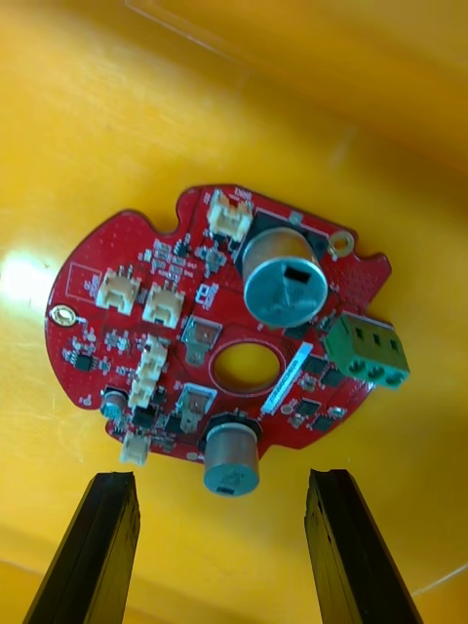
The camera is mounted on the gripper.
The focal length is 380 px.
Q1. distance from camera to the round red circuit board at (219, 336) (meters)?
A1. The camera is 0.100 m from the round red circuit board at (219, 336).

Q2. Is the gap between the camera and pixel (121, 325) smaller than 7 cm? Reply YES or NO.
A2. NO

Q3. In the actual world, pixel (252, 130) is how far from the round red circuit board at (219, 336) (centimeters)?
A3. Roughly 5.0 cm.

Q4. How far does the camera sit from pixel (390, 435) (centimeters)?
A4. About 12.0 cm.

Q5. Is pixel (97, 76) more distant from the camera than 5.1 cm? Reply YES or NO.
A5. YES

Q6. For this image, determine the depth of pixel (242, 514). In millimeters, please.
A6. Looks like 149 mm.

